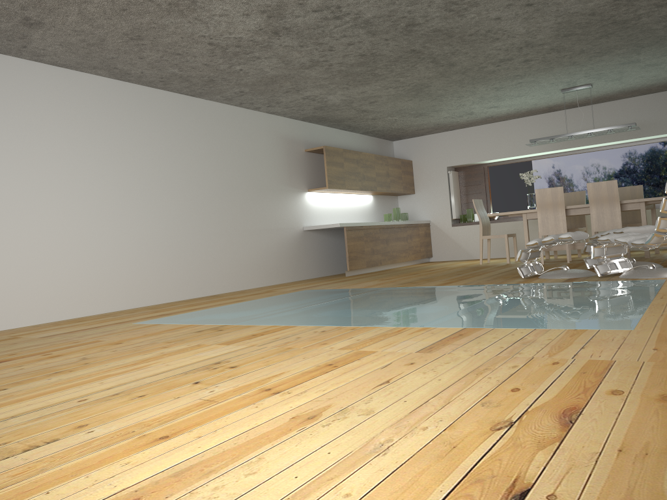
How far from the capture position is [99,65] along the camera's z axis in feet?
18.6

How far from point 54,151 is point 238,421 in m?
4.64

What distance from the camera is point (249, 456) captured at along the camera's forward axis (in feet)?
4.79

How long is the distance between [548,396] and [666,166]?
911 cm

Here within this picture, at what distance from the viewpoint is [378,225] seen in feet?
31.1

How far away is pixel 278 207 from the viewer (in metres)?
8.32

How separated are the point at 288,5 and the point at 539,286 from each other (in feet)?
10.4

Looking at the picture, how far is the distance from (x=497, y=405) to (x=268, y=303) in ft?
12.7

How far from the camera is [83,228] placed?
5.71m

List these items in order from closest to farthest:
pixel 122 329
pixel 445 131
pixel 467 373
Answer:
1. pixel 467 373
2. pixel 122 329
3. pixel 445 131

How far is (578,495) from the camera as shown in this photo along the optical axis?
3.64ft

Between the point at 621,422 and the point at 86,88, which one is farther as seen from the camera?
the point at 86,88

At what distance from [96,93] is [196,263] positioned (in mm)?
2206

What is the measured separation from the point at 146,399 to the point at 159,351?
3.55 feet

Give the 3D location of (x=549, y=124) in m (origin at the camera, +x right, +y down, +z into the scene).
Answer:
(3.71, -1.87, 9.93)

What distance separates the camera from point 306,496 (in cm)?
120

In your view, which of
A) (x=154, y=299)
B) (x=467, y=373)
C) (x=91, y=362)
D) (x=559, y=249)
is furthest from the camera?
(x=559, y=249)

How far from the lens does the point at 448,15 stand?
5117 millimetres

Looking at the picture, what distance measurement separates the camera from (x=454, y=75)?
23.2 ft

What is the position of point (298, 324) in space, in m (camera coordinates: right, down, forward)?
(-0.23, 0.61, 3.83)

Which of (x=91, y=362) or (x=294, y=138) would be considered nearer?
(x=91, y=362)

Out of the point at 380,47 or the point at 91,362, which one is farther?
the point at 380,47

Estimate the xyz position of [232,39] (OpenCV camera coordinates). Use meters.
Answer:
(-0.92, -1.77, 5.27)
